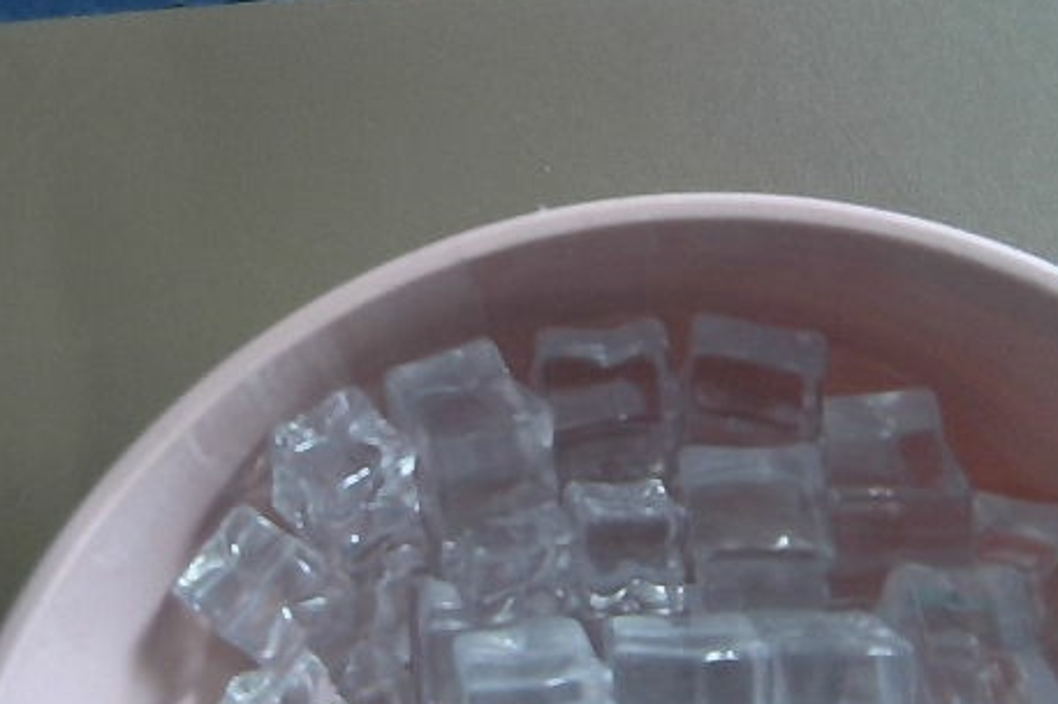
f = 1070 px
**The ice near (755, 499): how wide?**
22 mm

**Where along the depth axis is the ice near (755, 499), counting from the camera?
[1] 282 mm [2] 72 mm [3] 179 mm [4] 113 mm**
3

